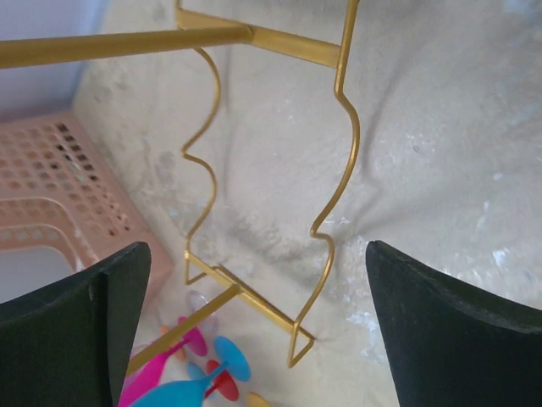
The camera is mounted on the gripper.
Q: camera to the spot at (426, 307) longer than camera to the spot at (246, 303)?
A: No.
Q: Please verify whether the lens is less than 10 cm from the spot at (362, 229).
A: No.
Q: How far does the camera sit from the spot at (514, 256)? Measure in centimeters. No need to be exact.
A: Estimated at 22 cm.
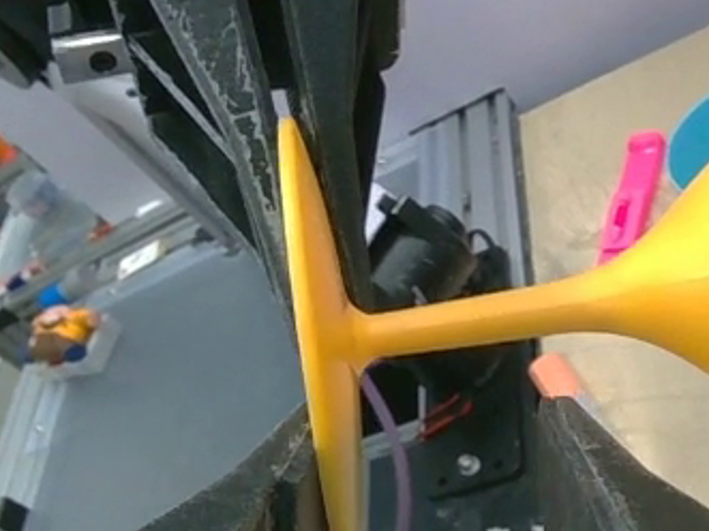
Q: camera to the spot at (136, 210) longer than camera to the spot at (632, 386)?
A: Yes.
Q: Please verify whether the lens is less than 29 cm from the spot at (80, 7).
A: Yes.
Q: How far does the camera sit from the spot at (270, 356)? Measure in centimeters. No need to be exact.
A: Estimated at 79 cm.
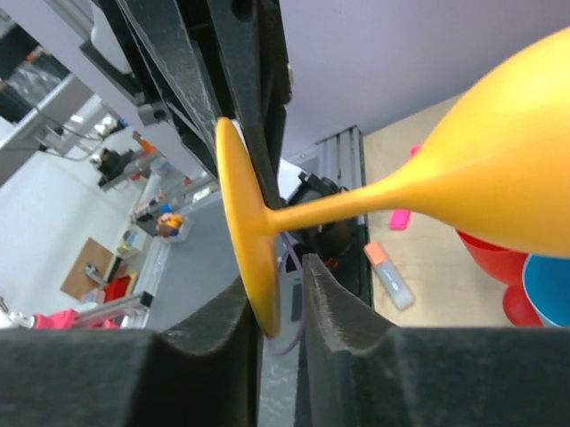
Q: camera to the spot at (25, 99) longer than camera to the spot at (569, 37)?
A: Yes.
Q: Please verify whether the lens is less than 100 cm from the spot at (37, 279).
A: No.
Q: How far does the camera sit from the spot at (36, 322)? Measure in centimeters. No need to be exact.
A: Estimated at 91 cm.
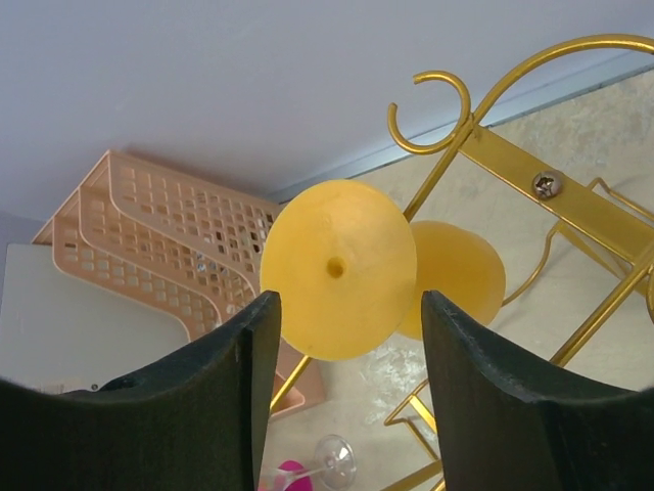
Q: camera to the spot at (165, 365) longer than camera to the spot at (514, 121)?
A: No.
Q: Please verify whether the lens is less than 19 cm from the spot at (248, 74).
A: No.
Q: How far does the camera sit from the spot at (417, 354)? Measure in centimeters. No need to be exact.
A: Estimated at 53 cm.
